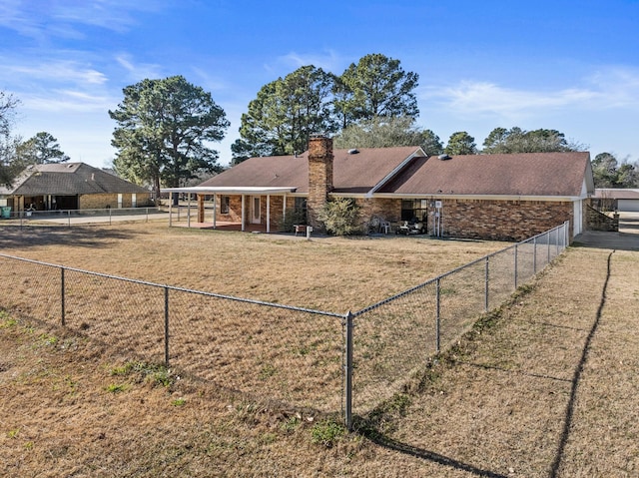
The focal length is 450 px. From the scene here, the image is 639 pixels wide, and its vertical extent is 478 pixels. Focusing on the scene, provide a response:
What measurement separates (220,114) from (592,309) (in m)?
51.1

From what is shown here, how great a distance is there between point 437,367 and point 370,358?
923 millimetres

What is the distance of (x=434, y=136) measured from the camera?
6712 cm

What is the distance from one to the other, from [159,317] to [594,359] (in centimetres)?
704

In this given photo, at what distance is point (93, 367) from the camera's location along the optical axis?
246 inches

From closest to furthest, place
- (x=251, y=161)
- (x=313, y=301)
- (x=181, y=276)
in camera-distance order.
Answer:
1. (x=313, y=301)
2. (x=181, y=276)
3. (x=251, y=161)

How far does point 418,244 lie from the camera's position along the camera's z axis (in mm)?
19312

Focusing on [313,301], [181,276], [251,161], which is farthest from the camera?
[251,161]

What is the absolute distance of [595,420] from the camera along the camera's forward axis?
15.5ft

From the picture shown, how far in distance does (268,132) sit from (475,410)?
169 ft

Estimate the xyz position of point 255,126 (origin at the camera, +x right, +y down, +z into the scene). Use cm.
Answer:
(-770, -1348, 5438)

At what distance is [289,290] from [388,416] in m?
5.80

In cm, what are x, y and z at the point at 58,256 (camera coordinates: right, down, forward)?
(-891, 61, 1552)

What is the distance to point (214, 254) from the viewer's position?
16172 millimetres

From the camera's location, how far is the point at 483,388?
5.50 metres

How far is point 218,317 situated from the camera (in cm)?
830

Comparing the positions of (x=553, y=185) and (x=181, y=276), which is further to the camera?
(x=553, y=185)

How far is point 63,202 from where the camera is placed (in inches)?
1703

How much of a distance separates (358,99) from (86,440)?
2019 inches

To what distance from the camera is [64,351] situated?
6.79 m

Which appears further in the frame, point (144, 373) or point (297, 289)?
point (297, 289)

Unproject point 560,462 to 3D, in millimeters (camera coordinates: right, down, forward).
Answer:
(2126, 1972, 4012)

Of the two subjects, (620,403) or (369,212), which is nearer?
(620,403)
